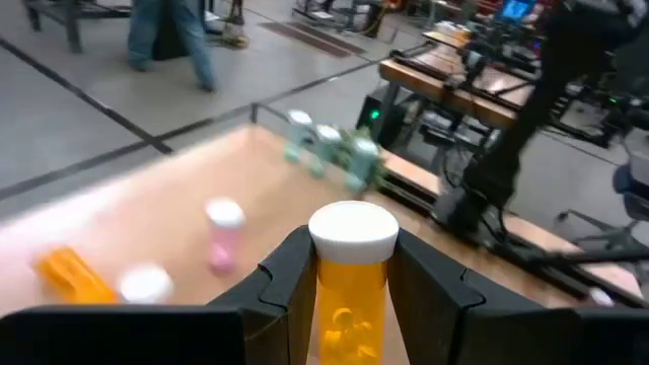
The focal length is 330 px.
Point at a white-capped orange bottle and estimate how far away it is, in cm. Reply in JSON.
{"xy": [352, 226], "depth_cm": 9.3}
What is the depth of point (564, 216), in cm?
243.3
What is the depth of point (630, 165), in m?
1.993
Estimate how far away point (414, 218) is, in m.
0.646
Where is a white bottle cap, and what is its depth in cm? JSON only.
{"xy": [224, 211], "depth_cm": 24.9}
